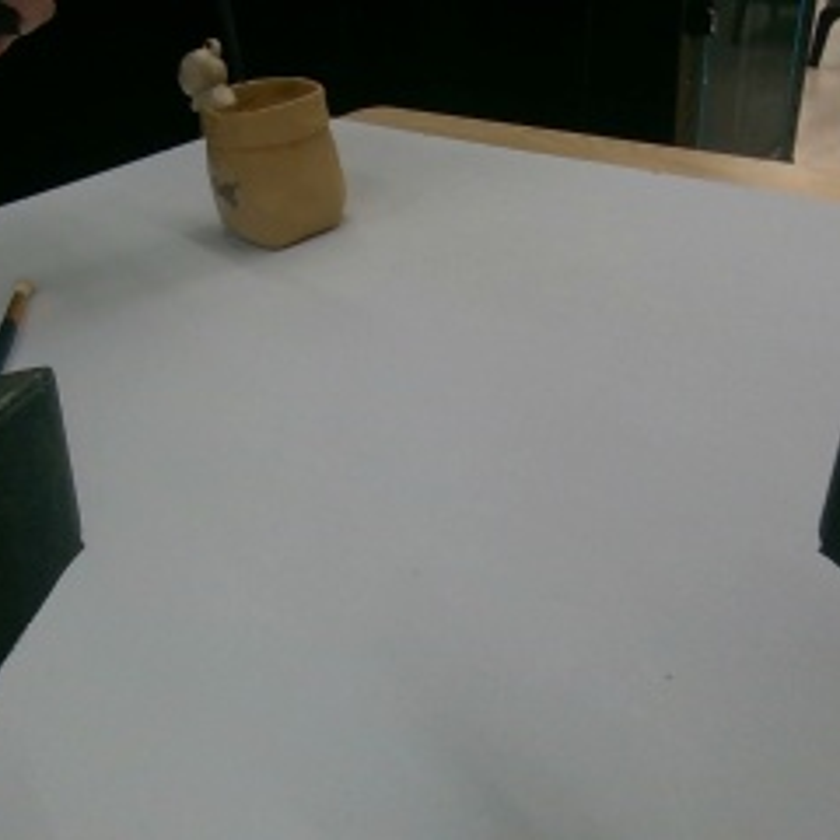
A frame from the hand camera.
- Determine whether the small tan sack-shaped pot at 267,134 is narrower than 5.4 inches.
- Yes
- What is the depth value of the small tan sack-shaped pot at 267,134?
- 15.6 inches
